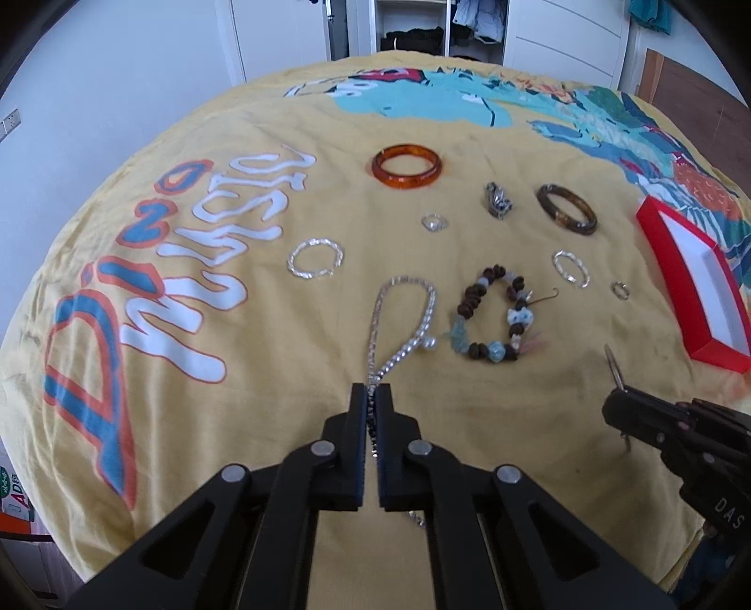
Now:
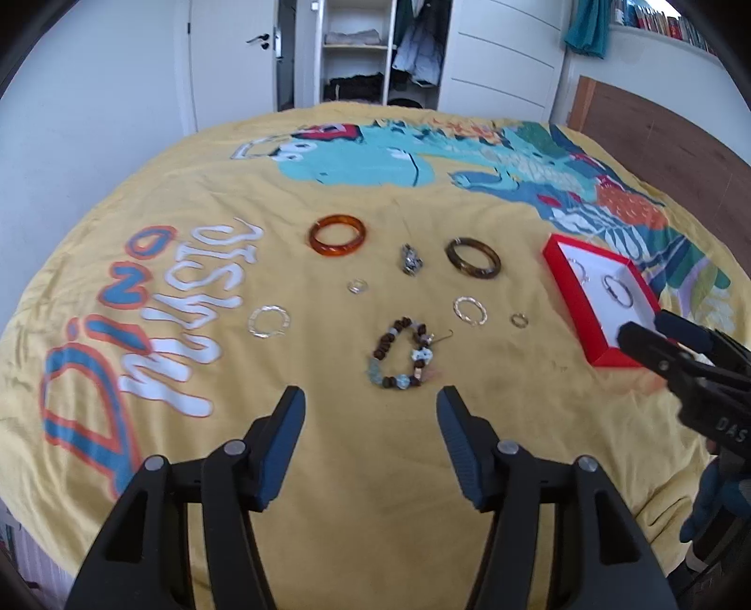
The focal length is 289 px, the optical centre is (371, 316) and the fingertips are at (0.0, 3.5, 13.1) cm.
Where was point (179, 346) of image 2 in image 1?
[195, 287]
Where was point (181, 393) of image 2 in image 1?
[189, 349]
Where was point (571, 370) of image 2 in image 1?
[671, 361]
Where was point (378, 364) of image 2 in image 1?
[464, 324]
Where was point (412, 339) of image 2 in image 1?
[505, 294]
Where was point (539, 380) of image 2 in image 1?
[641, 369]
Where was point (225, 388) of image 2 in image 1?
[246, 345]
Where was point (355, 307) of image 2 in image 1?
[431, 247]
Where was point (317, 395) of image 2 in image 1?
[379, 363]
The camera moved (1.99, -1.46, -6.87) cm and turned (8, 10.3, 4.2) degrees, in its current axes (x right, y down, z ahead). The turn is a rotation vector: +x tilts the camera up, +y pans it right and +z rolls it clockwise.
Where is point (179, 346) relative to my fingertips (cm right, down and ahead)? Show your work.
Same point in image 1: (195, 287)
Lens distortion: too large to triangulate
Depth by eye ≈ 22.1 cm
Right of the camera ≈ -17.6 cm
Down from the camera ≈ 2.7 cm
Offset = (right, down, depth) − fingertips = (-17.6, 2.7, 22.1) − (0.0, 3.5, 13.1) = (-17.6, -0.8, 9.0) cm
If I closed now, would that point be between the fingertips? no
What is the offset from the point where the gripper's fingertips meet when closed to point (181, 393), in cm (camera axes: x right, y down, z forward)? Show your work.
Same point in image 1: (189, 349)
Lens distortion: too large to triangulate
Depth by eye ≈ 19.4 cm
Right of the camera ≈ -15.6 cm
Down from the camera ≈ 6.4 cm
Offset = (right, down, depth) − fingertips = (-15.6, 6.4, 19.4) − (0.0, 3.5, 13.1) = (-15.6, 2.9, 6.3) cm
If I closed now, would that point be between the fingertips? no
